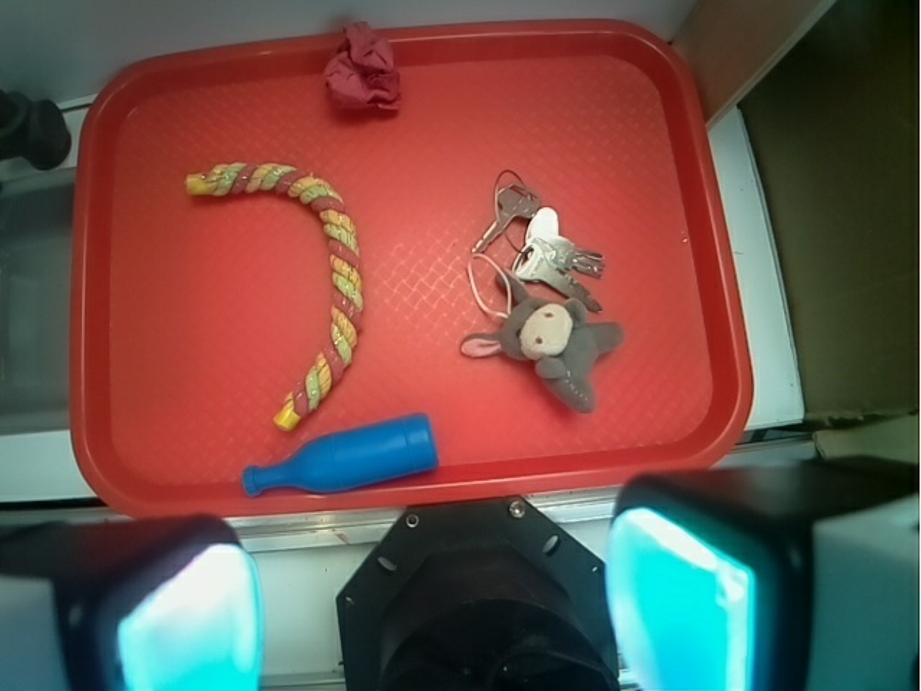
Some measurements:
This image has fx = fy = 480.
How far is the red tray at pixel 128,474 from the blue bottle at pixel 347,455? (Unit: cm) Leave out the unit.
13.5
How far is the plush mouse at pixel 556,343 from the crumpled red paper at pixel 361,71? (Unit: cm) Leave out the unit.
19.3
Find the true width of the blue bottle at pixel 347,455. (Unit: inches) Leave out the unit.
1.2
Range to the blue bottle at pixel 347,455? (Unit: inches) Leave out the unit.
9.9
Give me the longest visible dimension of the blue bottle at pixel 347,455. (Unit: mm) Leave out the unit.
109
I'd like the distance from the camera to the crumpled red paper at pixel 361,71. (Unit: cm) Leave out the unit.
27.1
